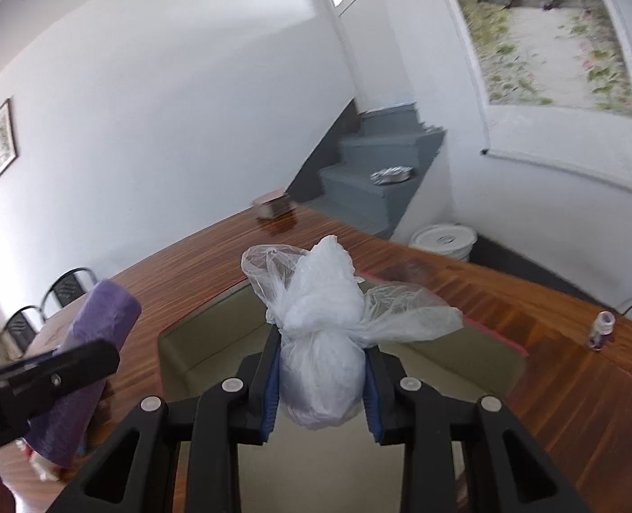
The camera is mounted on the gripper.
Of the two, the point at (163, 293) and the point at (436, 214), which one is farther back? The point at (436, 214) is farther.
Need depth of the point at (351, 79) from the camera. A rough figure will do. I'd say 182 cm.
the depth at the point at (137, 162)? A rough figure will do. Around 155 cm.
